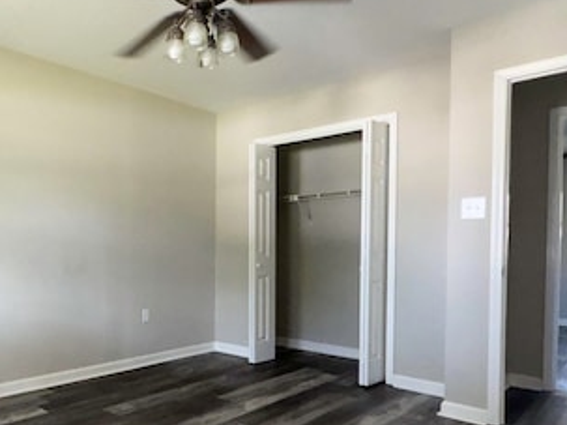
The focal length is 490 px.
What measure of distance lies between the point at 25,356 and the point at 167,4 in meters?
2.65

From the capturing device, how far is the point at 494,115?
3442 mm

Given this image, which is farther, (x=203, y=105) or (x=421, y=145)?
(x=203, y=105)

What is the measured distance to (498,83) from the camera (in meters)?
3.44

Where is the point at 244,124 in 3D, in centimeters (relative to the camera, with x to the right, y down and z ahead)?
(-46, -87, 511)

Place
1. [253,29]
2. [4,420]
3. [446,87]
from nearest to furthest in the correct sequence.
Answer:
[4,420] < [253,29] < [446,87]

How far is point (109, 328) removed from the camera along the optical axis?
398 centimetres

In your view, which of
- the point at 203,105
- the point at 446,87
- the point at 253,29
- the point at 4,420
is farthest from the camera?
the point at 203,105

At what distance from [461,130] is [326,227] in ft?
6.82

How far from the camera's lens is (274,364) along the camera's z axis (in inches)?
183

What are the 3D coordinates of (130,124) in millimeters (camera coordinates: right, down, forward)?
(-1413, -785, 4314)

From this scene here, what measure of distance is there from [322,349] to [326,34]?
123 inches

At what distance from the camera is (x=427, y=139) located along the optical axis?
4145 mm

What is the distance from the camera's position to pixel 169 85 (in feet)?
14.3

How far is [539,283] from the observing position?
4433mm

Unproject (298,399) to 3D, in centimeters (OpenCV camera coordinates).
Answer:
(8, 139, 357)

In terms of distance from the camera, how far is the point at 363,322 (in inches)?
162

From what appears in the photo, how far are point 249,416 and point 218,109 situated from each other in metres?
3.20

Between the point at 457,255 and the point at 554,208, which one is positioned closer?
the point at 457,255

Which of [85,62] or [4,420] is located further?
[85,62]

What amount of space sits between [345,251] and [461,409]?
7.05 feet

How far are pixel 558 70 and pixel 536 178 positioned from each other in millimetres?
1440

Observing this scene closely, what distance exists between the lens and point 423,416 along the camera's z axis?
3378mm
